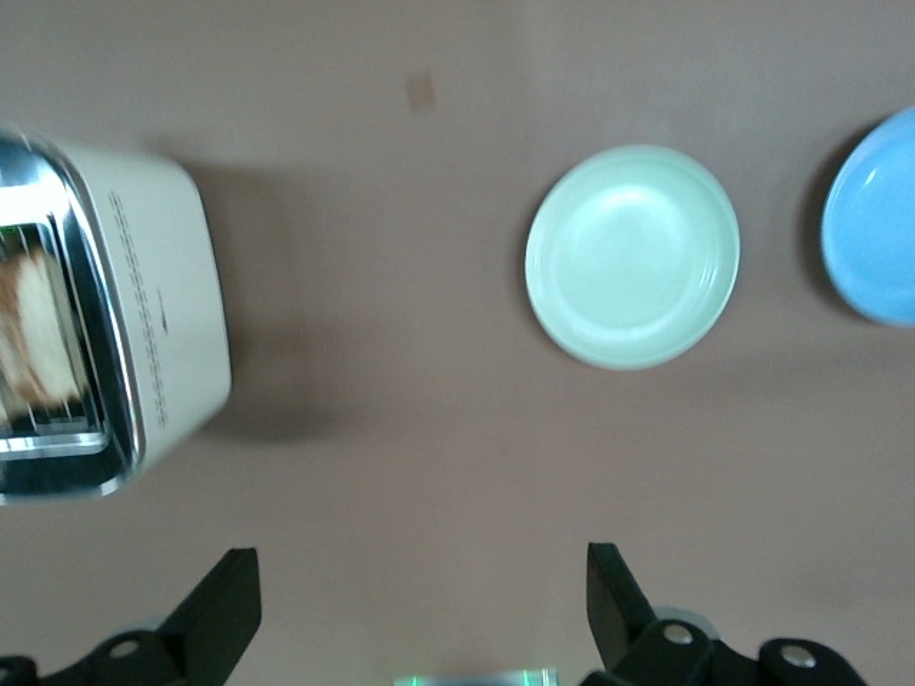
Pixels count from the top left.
Pulling the toaster to centre it in the picture: is the trailing edge its right or left side?
Answer:
Left
If the arm jogs its gripper a bit to the left in the camera image, does that move it toward or away from the toaster?
Answer:
Toward
